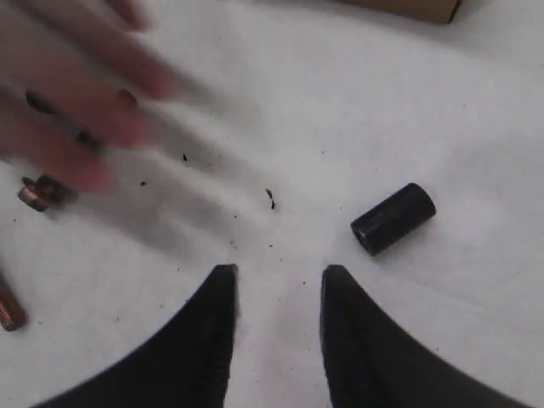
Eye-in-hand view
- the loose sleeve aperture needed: 17mm.
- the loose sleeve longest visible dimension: 35mm.
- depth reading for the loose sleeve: 175mm.
